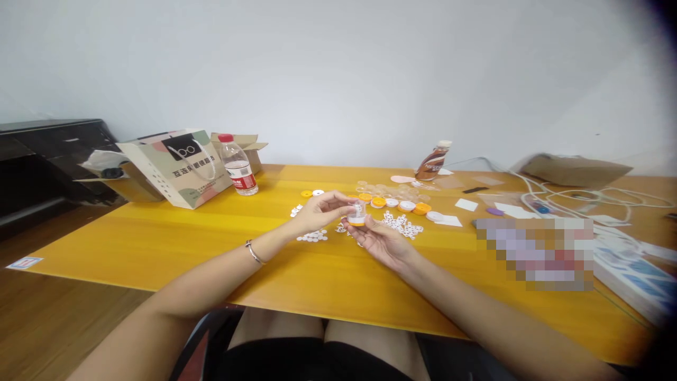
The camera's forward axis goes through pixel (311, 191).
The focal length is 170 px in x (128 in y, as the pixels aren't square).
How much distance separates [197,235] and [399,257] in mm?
395

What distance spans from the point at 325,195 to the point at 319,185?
298 millimetres

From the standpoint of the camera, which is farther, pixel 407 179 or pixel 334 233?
pixel 407 179

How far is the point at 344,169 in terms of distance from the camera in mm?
665

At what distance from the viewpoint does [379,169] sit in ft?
2.123

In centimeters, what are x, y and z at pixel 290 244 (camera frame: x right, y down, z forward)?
(-4.3, 14.6, 34.4)

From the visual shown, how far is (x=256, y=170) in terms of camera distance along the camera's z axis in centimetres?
66.3

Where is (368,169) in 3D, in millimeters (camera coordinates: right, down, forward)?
(226, -113, 656)

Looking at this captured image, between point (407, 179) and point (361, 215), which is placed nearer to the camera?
point (361, 215)

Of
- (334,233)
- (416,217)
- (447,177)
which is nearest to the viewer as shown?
(334,233)

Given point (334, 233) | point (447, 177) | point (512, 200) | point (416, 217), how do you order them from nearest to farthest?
point (334, 233), point (416, 217), point (512, 200), point (447, 177)

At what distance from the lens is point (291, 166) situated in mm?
704

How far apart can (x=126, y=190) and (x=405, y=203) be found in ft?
2.512

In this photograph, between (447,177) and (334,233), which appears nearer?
(334,233)

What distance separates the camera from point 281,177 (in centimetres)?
62.4

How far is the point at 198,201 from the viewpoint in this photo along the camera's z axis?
466 mm

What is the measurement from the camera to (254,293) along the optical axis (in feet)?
0.856

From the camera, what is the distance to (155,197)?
0.500 meters

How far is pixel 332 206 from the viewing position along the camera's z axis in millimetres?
298

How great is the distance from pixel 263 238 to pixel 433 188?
531 mm

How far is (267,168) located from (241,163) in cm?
26.1

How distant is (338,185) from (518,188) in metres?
0.558

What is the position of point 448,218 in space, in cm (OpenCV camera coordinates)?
(32.6, 8.6, 39.6)
